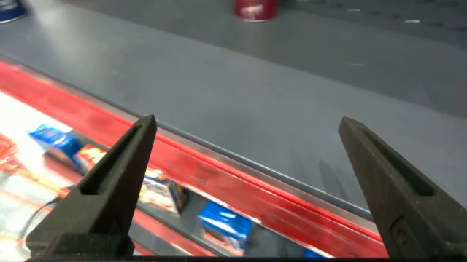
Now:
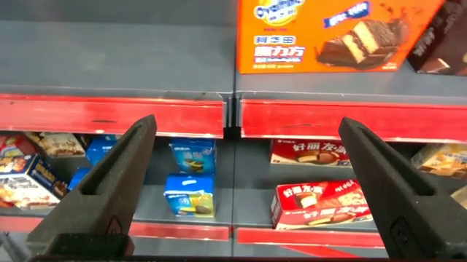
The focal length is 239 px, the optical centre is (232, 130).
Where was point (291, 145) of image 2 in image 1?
hidden
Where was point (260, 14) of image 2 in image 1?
out of view
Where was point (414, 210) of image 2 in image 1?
on the gripper
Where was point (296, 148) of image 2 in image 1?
hidden
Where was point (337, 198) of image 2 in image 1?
out of view
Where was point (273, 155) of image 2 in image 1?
hidden
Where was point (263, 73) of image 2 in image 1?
out of view
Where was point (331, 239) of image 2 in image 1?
out of view
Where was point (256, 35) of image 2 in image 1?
out of view
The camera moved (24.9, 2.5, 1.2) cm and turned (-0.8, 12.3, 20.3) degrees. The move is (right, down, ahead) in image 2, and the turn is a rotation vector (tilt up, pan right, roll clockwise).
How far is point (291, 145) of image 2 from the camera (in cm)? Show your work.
Same point in image 1: hidden, so can't triangulate
Estimated depth ≈ 58.9 cm
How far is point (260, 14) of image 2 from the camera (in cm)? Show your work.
Same point in image 1: out of view, so can't triangulate
Estimated depth ≈ 21.3 cm
